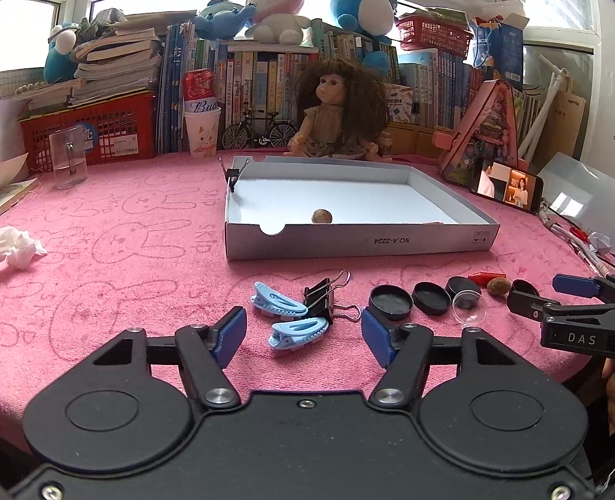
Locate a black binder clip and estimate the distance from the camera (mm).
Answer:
(323,297), 189 mm

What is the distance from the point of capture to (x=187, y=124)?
49.5cm

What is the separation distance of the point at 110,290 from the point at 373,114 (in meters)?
0.524

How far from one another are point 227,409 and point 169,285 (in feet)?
0.564

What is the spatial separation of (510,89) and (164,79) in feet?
2.331

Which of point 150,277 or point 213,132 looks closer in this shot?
point 150,277

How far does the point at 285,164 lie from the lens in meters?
0.426

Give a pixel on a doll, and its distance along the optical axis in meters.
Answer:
(339, 113), 0.529 meters

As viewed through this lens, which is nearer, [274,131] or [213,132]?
[213,132]

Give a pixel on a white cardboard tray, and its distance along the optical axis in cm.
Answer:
[359, 241], 25.1 cm

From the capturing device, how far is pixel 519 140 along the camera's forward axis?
0.632m

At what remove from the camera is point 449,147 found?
53.7cm

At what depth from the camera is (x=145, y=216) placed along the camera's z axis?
0.297 meters

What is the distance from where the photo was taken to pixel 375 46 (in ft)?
1.895

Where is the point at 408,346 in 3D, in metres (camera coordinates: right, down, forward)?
(0.032, 0.031, 0.085)

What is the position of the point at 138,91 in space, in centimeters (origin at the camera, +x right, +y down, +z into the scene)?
(-34.1, -31.8, 44.6)

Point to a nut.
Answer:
(321, 216)

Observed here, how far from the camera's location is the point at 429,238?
0.874 feet

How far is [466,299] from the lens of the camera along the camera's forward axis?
0.680ft

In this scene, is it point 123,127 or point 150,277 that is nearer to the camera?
point 150,277

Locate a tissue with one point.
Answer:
[16,245]

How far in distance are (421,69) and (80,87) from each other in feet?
2.640

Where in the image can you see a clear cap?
(469, 308)
